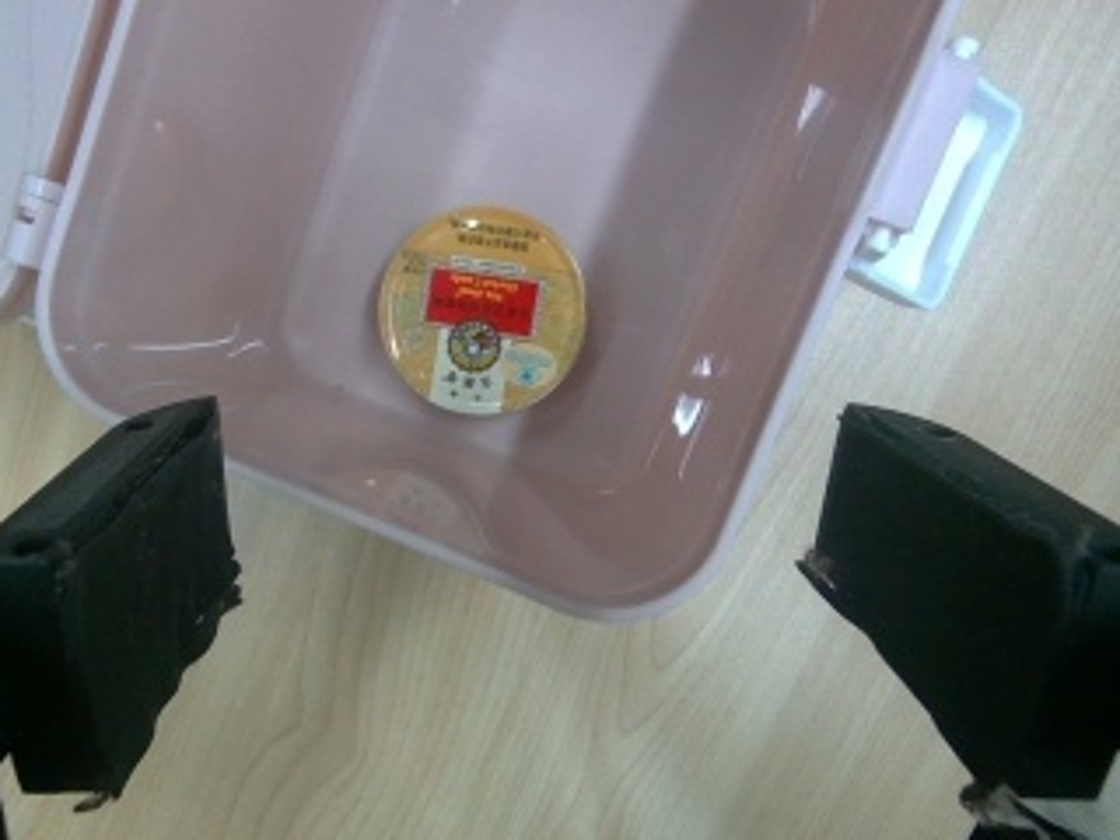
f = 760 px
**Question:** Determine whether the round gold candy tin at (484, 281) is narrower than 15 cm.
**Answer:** yes

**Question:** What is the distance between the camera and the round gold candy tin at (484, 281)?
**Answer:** 258 mm

